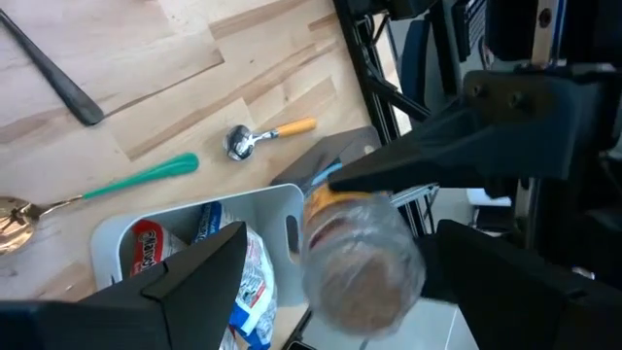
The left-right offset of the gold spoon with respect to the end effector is 215 mm left.
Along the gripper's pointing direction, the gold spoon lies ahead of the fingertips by 98 mm.
